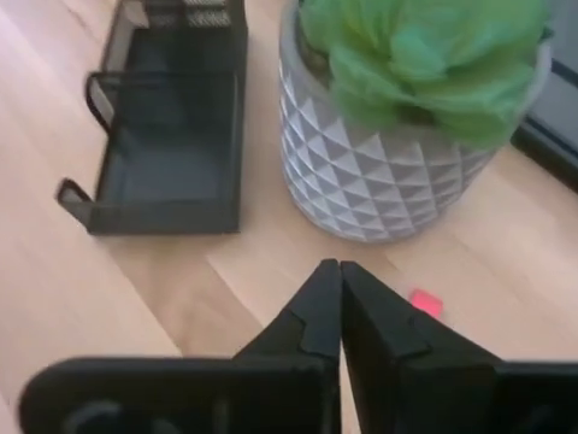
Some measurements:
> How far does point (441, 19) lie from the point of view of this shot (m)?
0.14 m
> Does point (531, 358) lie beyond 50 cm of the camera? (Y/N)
N
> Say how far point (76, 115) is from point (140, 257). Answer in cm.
14 cm
